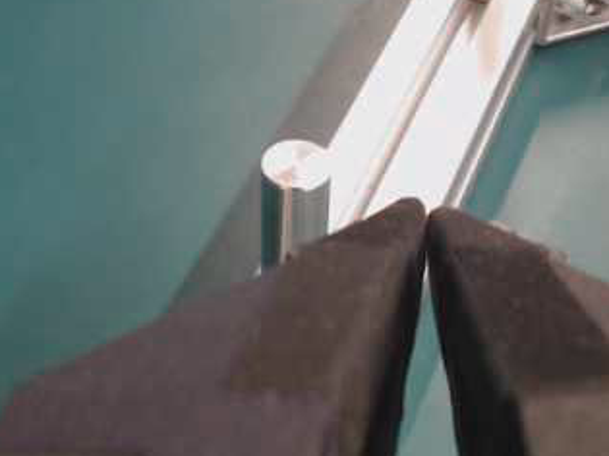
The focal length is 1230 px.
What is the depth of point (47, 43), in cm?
34.4
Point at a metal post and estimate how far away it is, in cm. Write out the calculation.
Pixel: (292, 165)
Edge pixels: (261, 203), (329, 203)
Apparent span = 329 - 261 = 68 px
Actual span ≈ 1.1 cm
Depth = focal length · actual span / apparent span = 1230 · 1.1 / 68 = 19.9 cm
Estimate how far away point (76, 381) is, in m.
0.083
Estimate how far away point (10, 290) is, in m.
0.284
